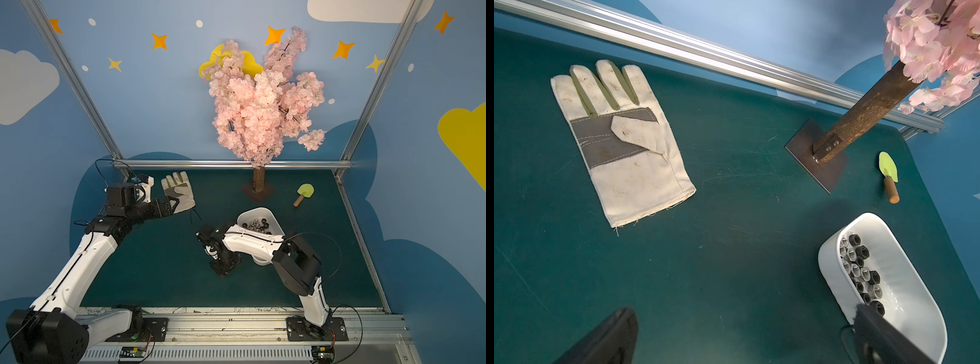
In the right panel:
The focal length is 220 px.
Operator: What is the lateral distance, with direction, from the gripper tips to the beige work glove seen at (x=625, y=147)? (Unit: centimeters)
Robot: left: 17.9 centimeters
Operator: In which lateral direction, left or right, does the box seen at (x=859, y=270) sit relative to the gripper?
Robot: right
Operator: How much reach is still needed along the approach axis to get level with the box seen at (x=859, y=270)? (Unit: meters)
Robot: about 0.238 meters
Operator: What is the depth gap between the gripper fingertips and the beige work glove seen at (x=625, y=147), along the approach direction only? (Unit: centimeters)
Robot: about 25.3 centimeters
